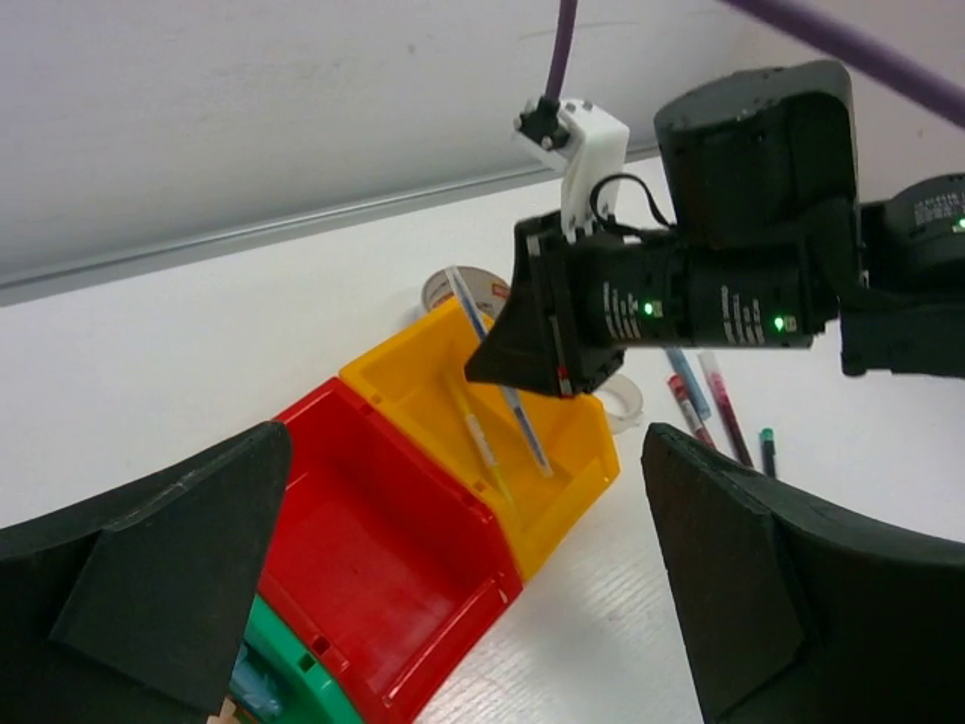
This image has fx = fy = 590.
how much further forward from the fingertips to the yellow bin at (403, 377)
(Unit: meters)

0.198 m

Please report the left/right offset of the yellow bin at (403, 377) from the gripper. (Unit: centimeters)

left by 5.7 cm

